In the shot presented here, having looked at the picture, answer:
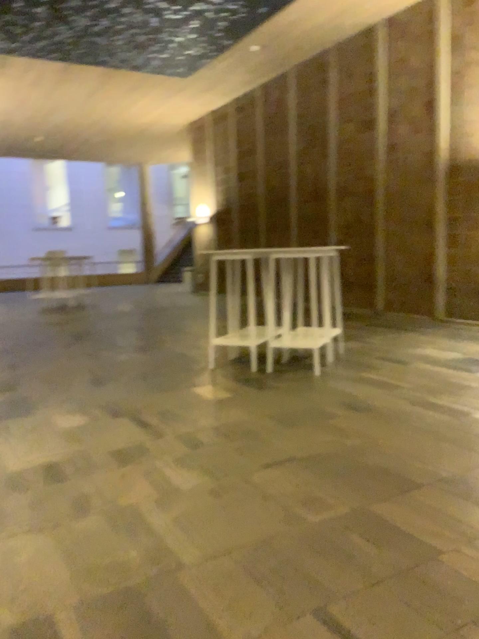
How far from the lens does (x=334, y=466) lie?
2.88 metres

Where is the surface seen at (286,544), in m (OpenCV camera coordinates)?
(0.19, 0.92, 2.13)

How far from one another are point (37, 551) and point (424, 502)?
168 cm

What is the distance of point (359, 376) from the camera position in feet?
15.7

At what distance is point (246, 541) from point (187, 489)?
58cm

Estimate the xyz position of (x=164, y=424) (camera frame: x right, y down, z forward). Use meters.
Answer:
(-0.50, 0.76, 3.65)

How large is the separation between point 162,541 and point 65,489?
77 cm

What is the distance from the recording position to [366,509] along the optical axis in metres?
2.40

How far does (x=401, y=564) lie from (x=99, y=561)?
44.6 inches

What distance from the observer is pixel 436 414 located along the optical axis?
12.1 ft

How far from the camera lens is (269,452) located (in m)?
3.12

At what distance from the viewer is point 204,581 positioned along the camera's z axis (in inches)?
74.9

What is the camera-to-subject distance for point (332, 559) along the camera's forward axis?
2.02 m

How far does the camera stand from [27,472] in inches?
115

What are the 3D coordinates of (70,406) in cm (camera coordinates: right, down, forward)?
(-128, 71, 406)

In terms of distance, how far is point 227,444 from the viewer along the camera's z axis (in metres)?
3.25
